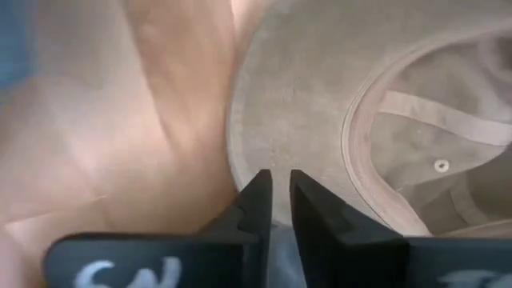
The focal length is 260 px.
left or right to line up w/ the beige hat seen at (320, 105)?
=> From the hand's current position, the beige hat seen at (320, 105) is to the right.
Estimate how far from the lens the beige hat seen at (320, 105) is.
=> From the viewpoint of this photo, the beige hat seen at (320, 105) is 14.4 centimetres away.
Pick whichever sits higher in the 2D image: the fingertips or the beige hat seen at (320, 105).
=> The beige hat seen at (320, 105) is higher in the 2D image.
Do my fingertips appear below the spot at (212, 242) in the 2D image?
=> No.
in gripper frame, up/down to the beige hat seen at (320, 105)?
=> For the arm to point straight at the beige hat seen at (320, 105), its up/down shift in the gripper's own frame is 2.5 centimetres up.
